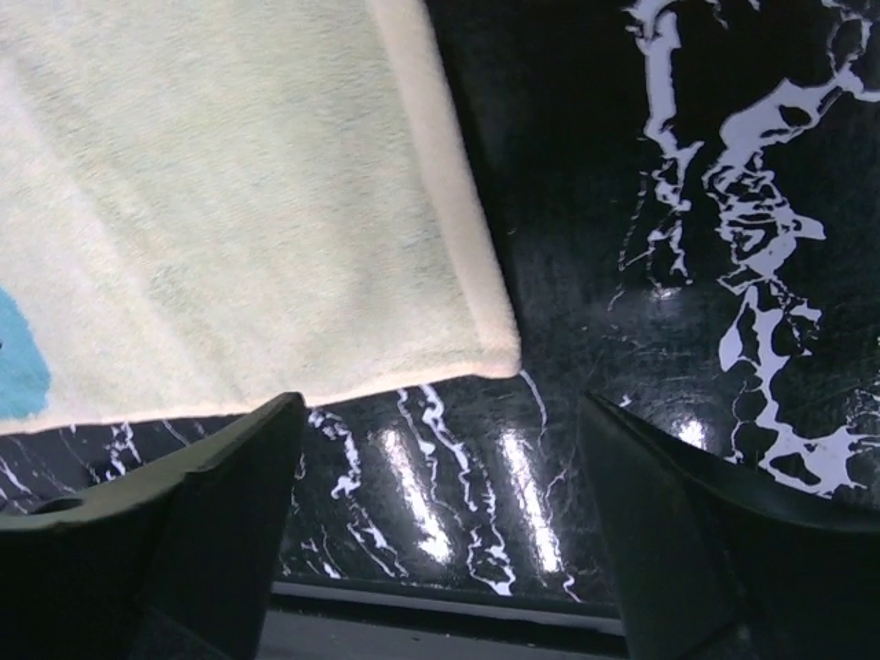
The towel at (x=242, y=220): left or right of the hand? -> Left.
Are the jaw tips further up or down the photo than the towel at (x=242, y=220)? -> Down.
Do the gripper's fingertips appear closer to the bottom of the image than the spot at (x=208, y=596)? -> No.
